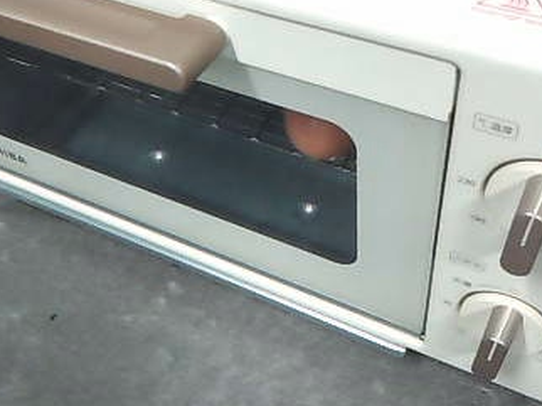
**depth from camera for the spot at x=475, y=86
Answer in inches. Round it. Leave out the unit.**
9

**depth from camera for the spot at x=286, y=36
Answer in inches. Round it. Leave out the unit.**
10

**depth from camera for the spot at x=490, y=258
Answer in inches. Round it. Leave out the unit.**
11

